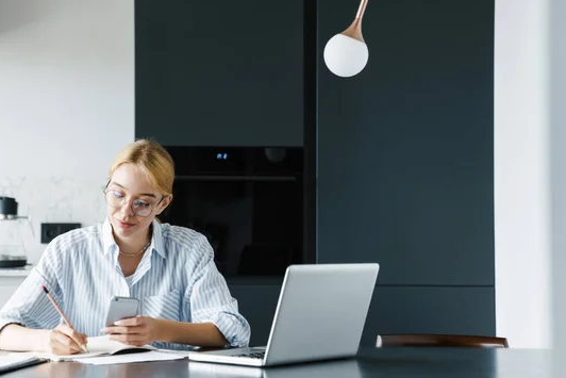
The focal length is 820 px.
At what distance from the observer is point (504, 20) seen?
3656 mm

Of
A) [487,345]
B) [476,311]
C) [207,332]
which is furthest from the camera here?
[476,311]

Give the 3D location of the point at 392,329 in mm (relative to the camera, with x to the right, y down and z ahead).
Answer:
(480, 619, 3609)

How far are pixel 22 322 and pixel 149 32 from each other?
1813 mm

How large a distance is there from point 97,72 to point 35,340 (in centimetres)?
246

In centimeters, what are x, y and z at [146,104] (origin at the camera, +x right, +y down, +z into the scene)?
(-60, -37, 359)

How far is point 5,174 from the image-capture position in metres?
4.14

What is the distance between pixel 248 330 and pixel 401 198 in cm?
161

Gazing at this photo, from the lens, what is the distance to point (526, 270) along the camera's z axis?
341cm

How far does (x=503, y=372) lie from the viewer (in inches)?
63.2

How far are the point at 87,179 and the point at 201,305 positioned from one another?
6.93 ft

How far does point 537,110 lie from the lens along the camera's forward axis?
11.0 feet

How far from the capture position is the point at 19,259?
3.84 m

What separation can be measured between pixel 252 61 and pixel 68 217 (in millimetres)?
1294

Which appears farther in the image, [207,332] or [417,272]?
[417,272]

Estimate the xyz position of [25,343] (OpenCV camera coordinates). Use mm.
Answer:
(-608, 363, 1930)

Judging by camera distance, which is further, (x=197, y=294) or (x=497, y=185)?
(x=497, y=185)

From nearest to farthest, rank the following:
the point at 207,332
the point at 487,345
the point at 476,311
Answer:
the point at 207,332 < the point at 487,345 < the point at 476,311

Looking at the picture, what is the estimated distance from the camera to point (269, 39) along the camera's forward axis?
364 centimetres

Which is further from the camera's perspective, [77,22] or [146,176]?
[77,22]

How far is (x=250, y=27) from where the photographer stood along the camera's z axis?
364 centimetres

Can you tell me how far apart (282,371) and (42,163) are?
9.47ft

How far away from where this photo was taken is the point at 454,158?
364 centimetres
